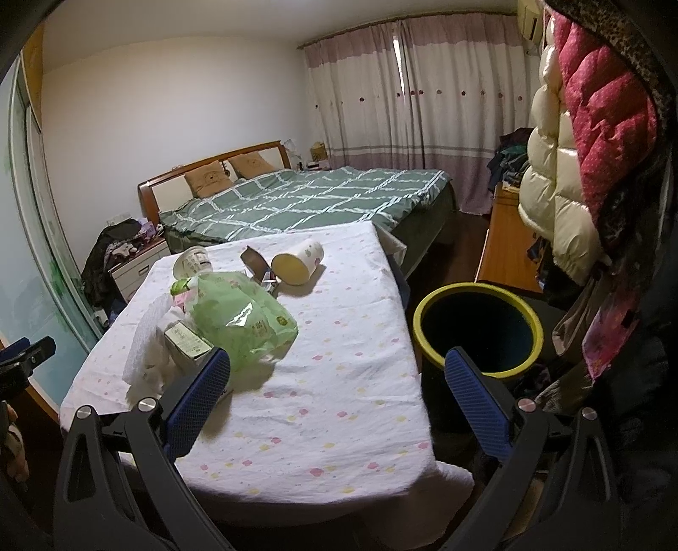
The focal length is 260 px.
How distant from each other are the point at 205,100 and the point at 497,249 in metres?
3.06

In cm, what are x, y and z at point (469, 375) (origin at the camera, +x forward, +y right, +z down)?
(8.7, 5.2, 3.8)

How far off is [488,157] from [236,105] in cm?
298.1

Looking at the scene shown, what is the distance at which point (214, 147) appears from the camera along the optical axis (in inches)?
95.07

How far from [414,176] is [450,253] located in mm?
719

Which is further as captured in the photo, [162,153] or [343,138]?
[343,138]

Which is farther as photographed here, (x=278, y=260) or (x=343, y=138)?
(x=343, y=138)

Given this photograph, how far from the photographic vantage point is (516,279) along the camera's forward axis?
670mm

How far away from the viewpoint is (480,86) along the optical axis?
194.6 centimetres

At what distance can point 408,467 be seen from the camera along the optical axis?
0.18 metres

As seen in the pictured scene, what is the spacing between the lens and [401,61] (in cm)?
225.1

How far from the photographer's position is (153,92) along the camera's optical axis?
1.62 m

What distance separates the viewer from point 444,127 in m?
2.46

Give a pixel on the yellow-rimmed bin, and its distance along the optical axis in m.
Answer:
(479,326), 0.487 m

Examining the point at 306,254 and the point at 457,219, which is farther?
the point at 457,219

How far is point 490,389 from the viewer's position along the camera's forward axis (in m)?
0.07

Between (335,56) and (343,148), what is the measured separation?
55.42 inches

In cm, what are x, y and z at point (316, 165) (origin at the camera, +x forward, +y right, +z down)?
(359.3, -29.3, -165.5)
